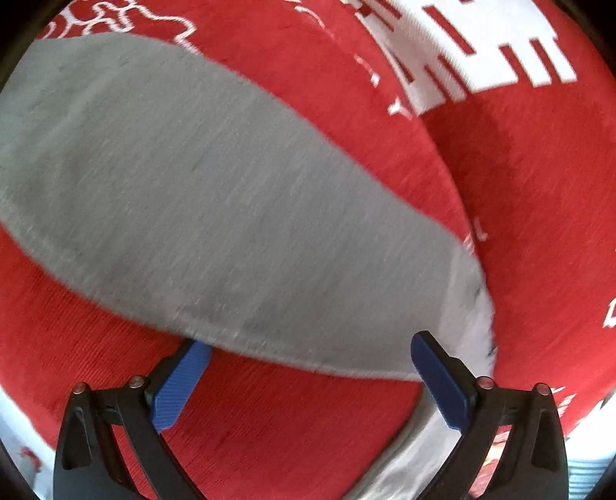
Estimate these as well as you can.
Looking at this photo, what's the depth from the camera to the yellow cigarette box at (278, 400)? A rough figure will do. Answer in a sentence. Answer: This image doesn't seem to have a yellow cigarette box in it.
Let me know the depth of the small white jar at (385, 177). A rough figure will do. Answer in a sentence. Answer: This image doesn't seem to have a small white jar in it.
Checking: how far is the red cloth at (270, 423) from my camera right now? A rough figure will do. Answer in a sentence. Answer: I'd say 4 inches.
